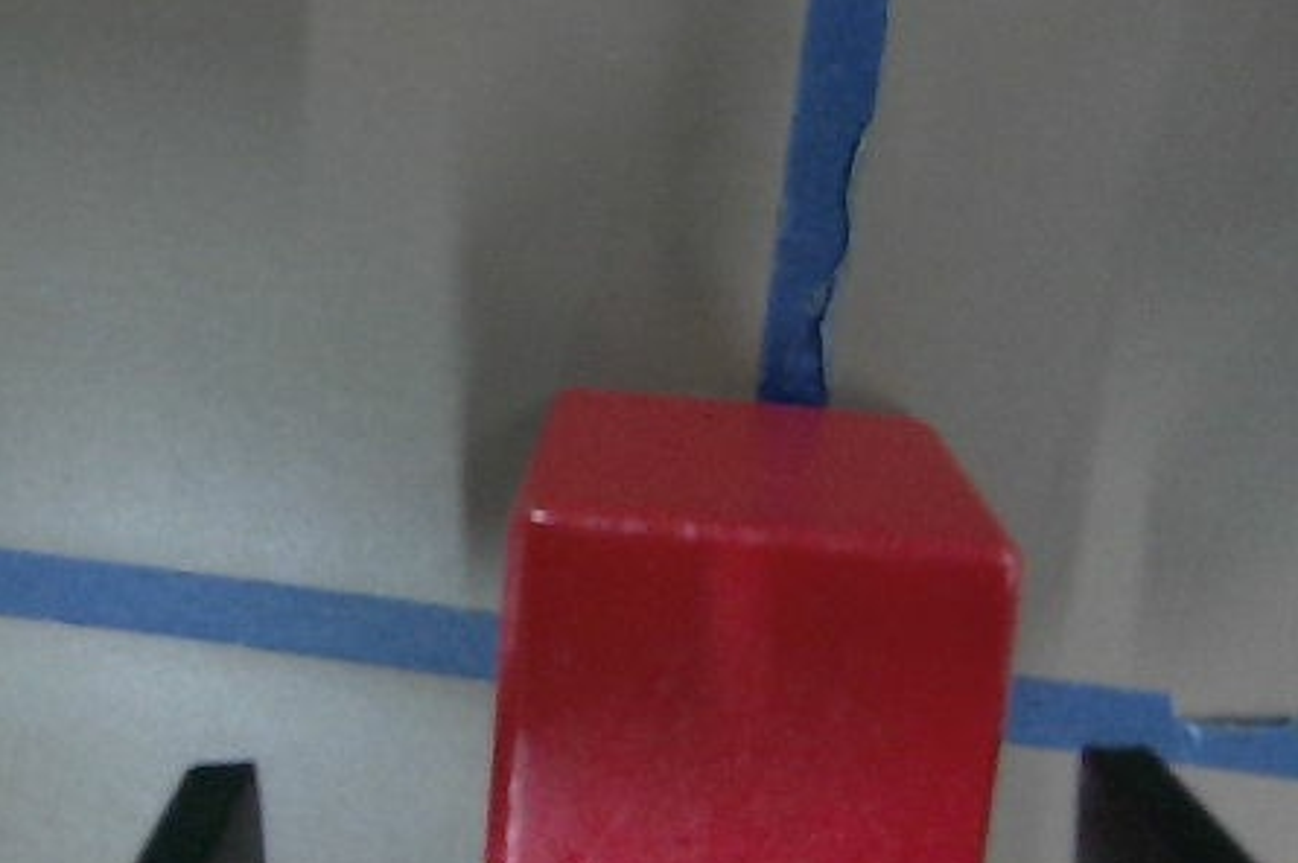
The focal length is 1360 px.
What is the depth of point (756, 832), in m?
0.134
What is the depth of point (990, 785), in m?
0.132
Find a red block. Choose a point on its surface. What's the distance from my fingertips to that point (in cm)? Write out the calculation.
Where the fingertips would meet: pixel (659, 785), depth ~ 16.0 cm
Red block: pixel (759, 619), depth ~ 13.1 cm
Ahead = object depth - fingertip depth = 13.1 - 16.0 = -2.9 cm
Right of the fingertips ~ 0.7 cm
Down from the fingertips ~ -2.7 cm
Straight-line distance = sqrt(ahead**2 + right**2 + down**2) = sqrt((-2.9)**2 + 0.7**2 + (-2.7)**2) = 4.0 cm
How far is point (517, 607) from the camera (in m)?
0.133
